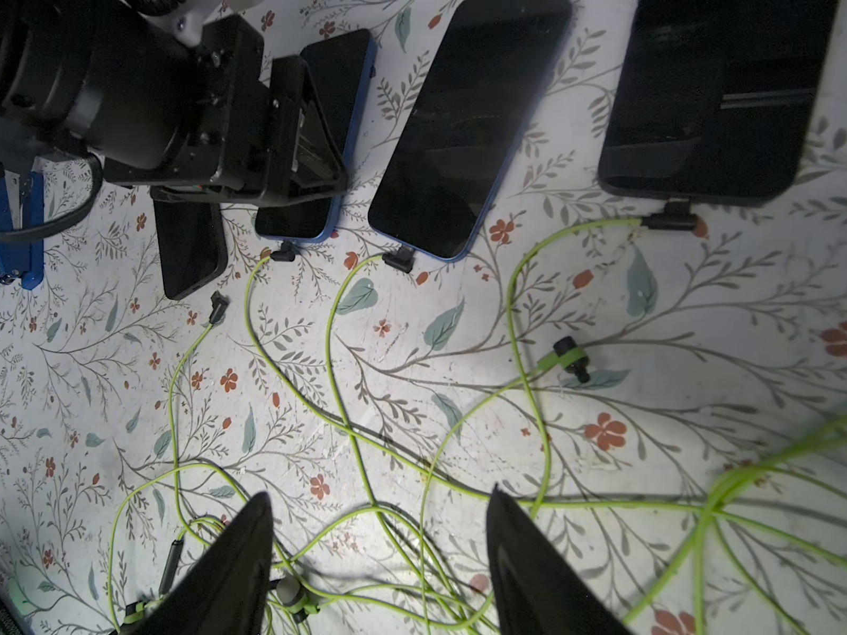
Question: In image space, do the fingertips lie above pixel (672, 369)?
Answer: No.

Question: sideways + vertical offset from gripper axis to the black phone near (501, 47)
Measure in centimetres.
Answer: 6.6 cm to the right, then 12.4 cm up.

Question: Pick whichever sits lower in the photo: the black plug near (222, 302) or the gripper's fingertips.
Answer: The gripper's fingertips.

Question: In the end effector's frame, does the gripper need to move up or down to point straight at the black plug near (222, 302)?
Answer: Down.

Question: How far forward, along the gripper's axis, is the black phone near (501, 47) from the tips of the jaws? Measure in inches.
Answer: Approx. 7.4 in.

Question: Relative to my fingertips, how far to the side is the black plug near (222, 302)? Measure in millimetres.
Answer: 130 mm to the left.

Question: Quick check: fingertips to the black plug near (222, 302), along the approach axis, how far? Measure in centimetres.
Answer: Approx. 19.0 cm.

